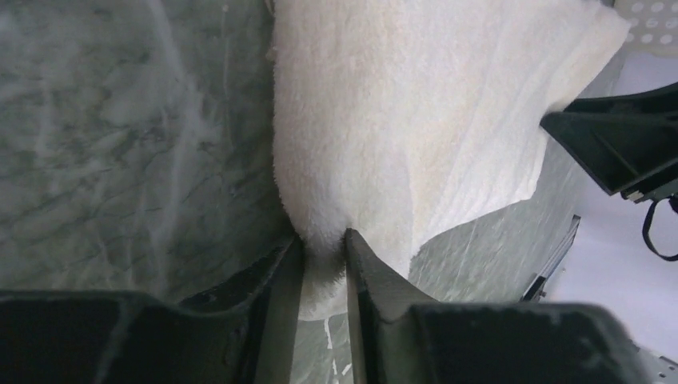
**Question:** Is the white towel at <420, 82> within a radius of 19 cm around the gripper fingertips?
**Answer:** Yep.

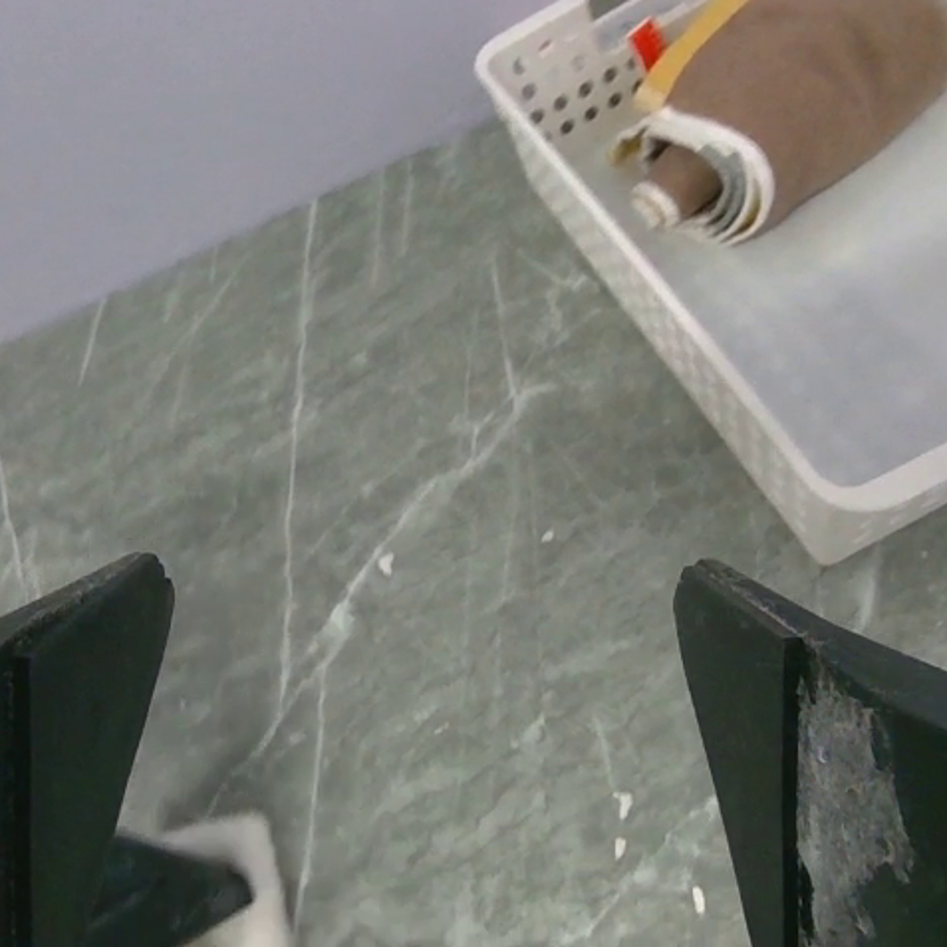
**Question:** Is the towel at <793, 80> within a radius of 20 cm around the gripper fingertips?
**Answer:** Nope.

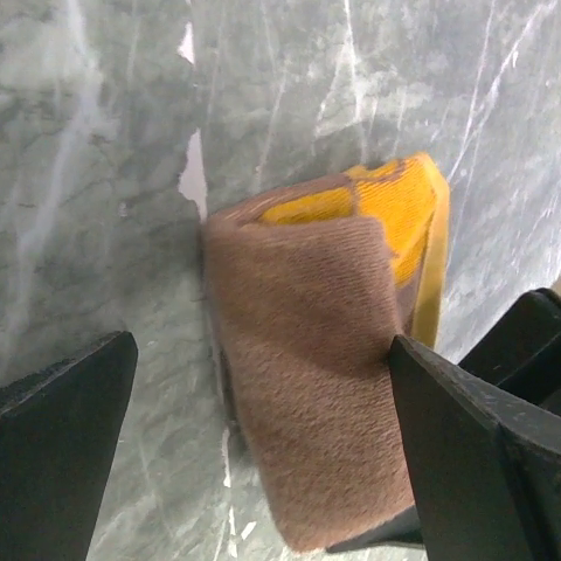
**Question:** Is the brown towel at <325, 250> within a radius of 2 cm around the gripper fingertips?
**Answer:** Nope.

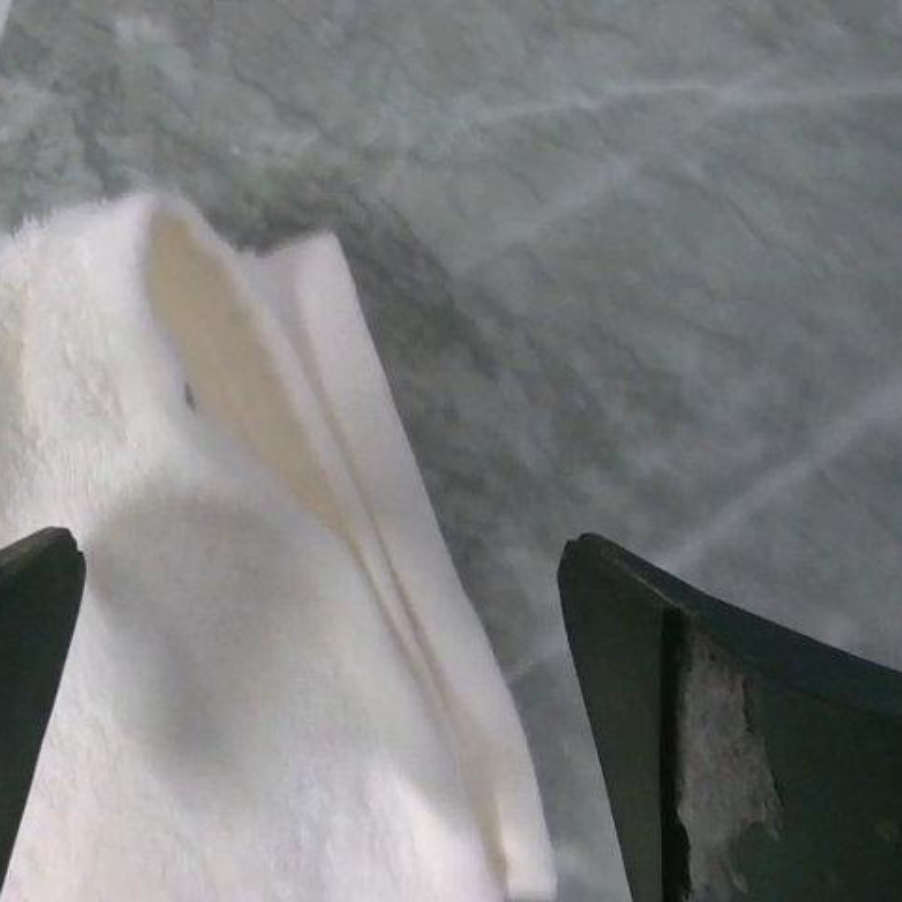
**Question:** Is the towel at <123, 386> within a radius of 2 cm around the gripper fingertips?
**Answer:** Nope.

